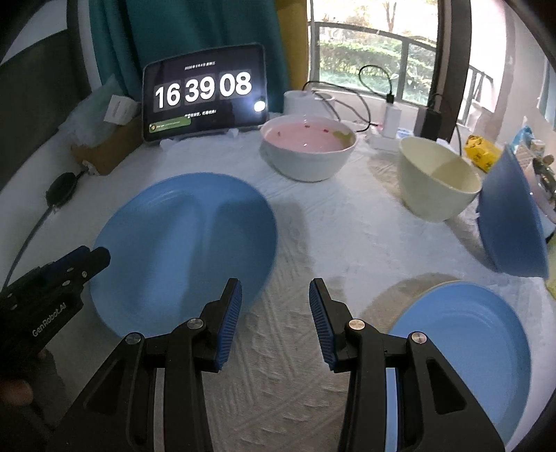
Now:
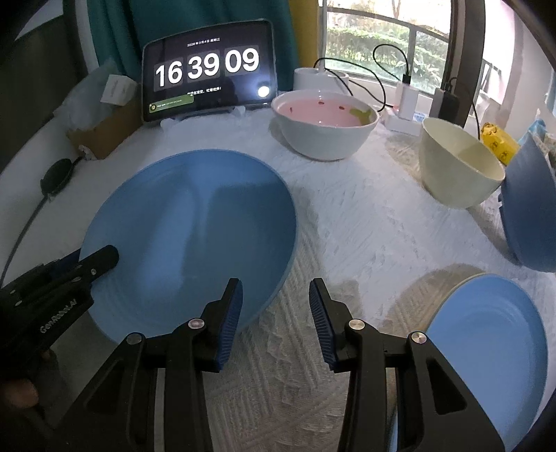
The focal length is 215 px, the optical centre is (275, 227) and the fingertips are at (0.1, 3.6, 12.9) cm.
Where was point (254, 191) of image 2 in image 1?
[243, 210]
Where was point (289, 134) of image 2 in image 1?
[276, 158]
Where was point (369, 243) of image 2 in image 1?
[344, 256]
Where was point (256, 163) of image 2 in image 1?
[245, 186]
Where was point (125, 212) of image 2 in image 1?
[129, 227]
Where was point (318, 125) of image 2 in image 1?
[300, 151]
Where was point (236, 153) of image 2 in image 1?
[227, 177]
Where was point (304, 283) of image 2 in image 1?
[284, 290]
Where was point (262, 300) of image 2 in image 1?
[247, 303]
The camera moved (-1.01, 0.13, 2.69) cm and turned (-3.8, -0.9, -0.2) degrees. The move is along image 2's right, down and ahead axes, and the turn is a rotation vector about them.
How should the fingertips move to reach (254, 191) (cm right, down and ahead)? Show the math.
Match in image 1: (243, 210)
Lens distortion: small
Without the rotation = (243, 210) rotated by (3.8, 0.9, 0.2) degrees = (246, 196)
Disparity in x = 246 - 254 = -8 px, too small to triangulate
Depth ≈ 18.8 cm
Right of the camera = (x - centre x) × depth / focal length = (254 - 275) × 18.8 / 215 = -1.8 cm
Down from the camera = (y - centre y) × depth / focal length = (191 - 227) × 18.8 / 215 = -3.1 cm
From the fingertips = (right, down, depth) - fingertips = (-1.8, -3.1, 18.8) - (0.1, 3.6, 12.9) = (-1.9, -6.7, 5.9) cm
If I closed now, would that point be between the fingertips? no
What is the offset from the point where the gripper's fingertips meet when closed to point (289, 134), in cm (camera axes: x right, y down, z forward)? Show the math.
Match in image 1: (276, 158)
Lens distortion: small
Without the rotation = (276, 158) rotated by (3.8, 0.9, 0.2) degrees = (280, 142)
Disparity in x = 280 - 289 = -9 px, too small to triangulate
Depth ≈ 21.0 cm
Right of the camera ≈ 1.6 cm
Down from the camera ≈ -9.7 cm
From the fingertips = (right, down, depth) - fingertips = (1.6, -9.7, 21.0) - (0.1, 3.6, 12.9) = (1.5, -13.3, 8.1) cm
If I closed now, would that point be between the fingertips? no
